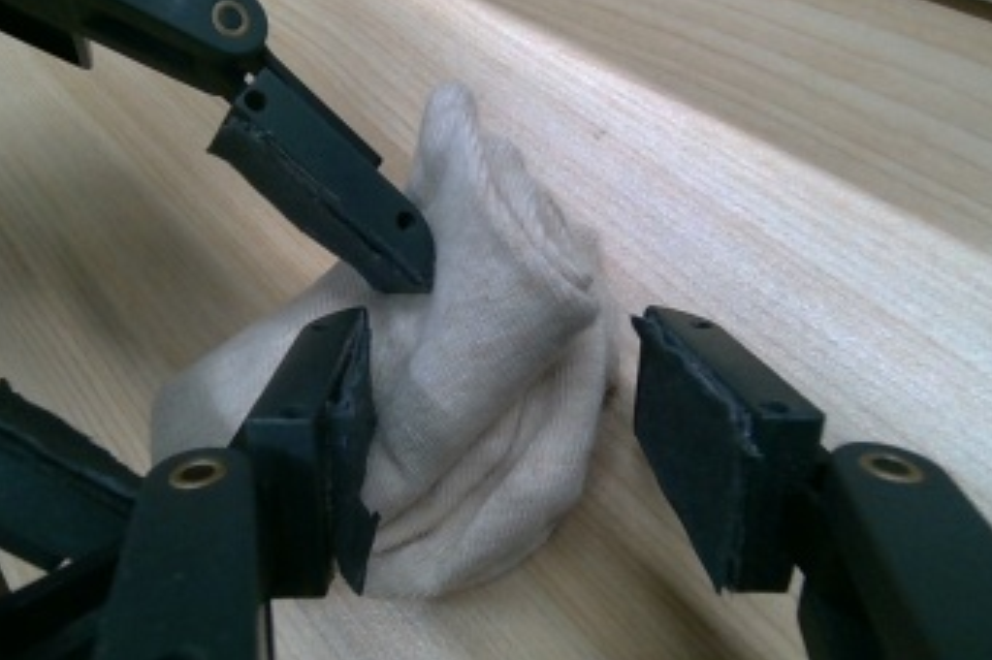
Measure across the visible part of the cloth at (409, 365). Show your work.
Actual span ≈ 5.3 cm
Edges: (318, 281), (566, 509)
Apparent span = √((566 - 318)² + (509 - 281)²) = 337 px
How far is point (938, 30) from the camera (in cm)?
12.6
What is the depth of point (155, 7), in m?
0.08
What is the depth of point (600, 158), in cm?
13.6
